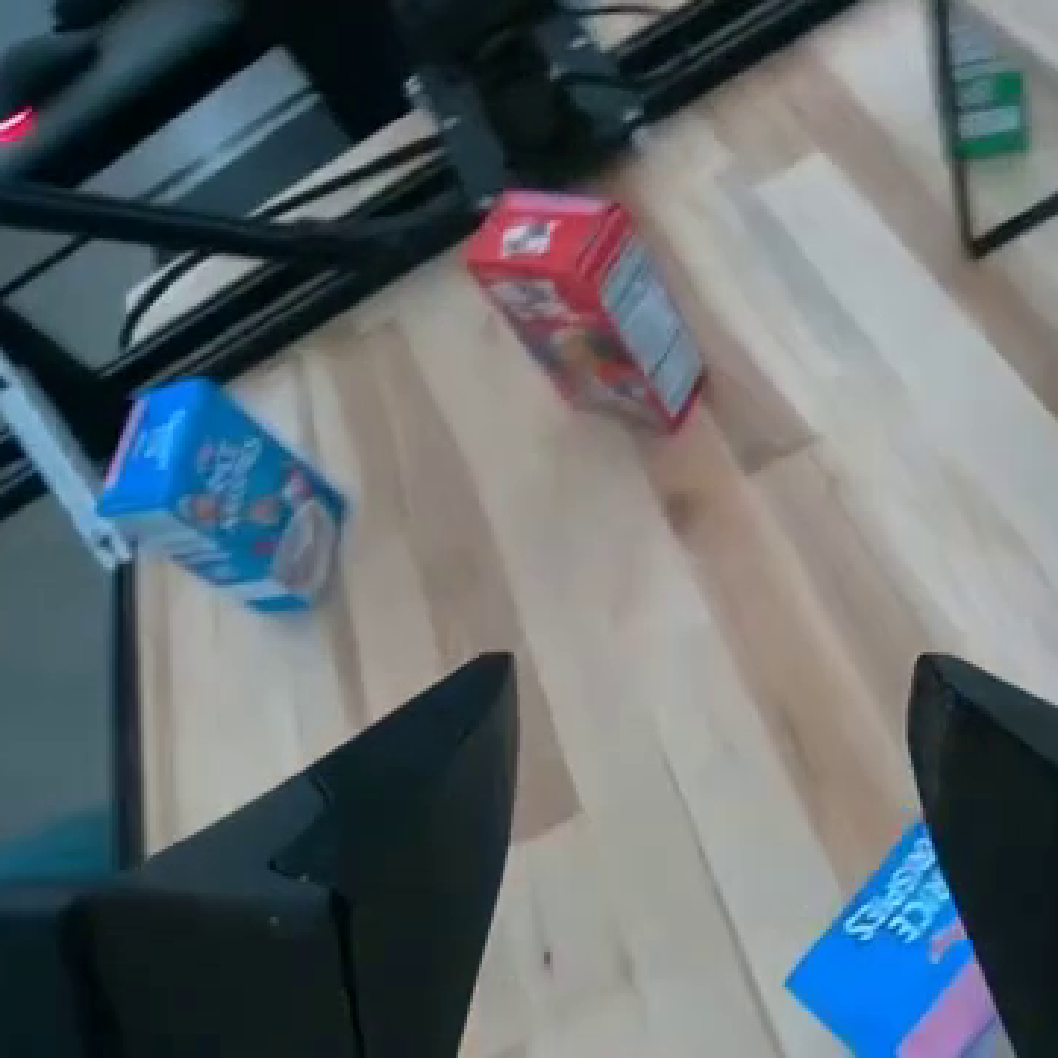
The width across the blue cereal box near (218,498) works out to 8 cm.
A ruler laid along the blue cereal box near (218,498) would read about 13 cm.
